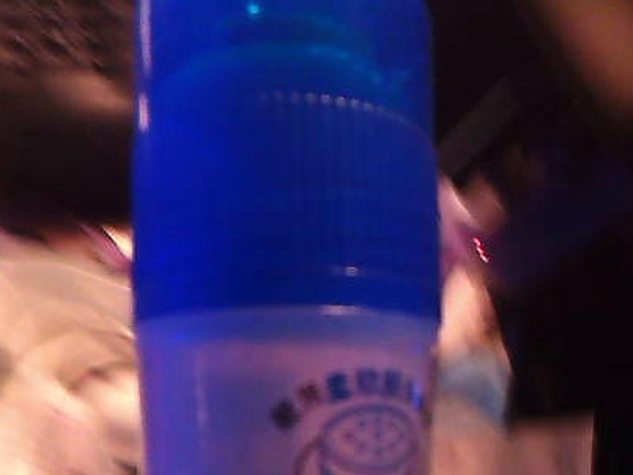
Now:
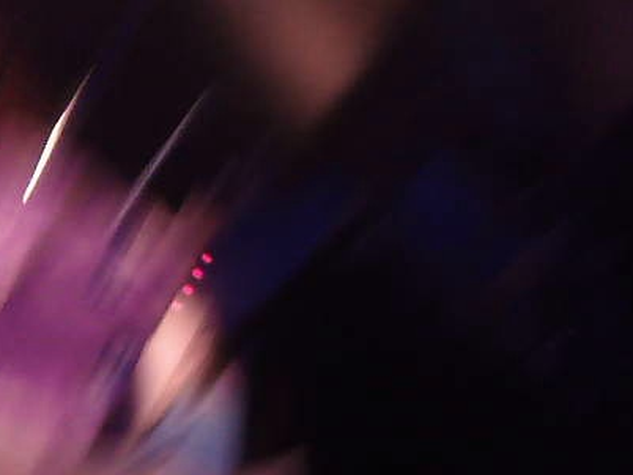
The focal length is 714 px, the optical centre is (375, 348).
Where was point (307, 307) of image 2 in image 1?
[600, 280]
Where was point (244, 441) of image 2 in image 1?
[523, 402]
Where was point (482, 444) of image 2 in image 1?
out of view
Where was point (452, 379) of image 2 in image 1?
out of view
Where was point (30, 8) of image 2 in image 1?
out of view
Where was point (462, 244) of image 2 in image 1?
out of view
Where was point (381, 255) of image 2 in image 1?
out of view
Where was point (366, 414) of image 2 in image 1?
out of view
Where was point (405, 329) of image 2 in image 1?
out of view
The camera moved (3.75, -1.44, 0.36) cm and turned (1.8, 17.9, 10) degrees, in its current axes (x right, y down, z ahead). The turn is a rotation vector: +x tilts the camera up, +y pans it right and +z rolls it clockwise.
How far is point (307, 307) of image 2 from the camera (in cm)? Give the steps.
Same point in image 1: (600, 280)
Lens distortion: small
With the camera's turn undone = (600, 280) rotated by (-1.8, -17.9, -10) degrees = (358, 288)
Parallax in x = 358 - 307 = 51 px
Pixels from centre = 358 - 375 = -17 px
Depth = (focal length * move right - pixels from centre * move ahead) / parallax = (714 * 3.75 - (-17) * 0.36) / 51 = (2677.5 - (-6.12)) / 51 = 2683.62 / 51 = 52.6 cm
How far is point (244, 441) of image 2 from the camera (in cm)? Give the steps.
Same point in image 1: (523, 402)
Lens distortion: small
With the camera's turn undone = (523, 402) rotated by (-1.8, -17.9, -10) degrees = (308, 417)
Parallax in x = 308 - 244 = 64 px
Pixels from centre = 308 - 375 = -67 px
Depth = (focal length * move right - pixels from centre * move ahead) / parallax = (714 * 3.75 - (-67) * 0.36) / 64 = (2677.5 - (-24.12)) / 64 = 2701.62 / 64 = 42.2 cm
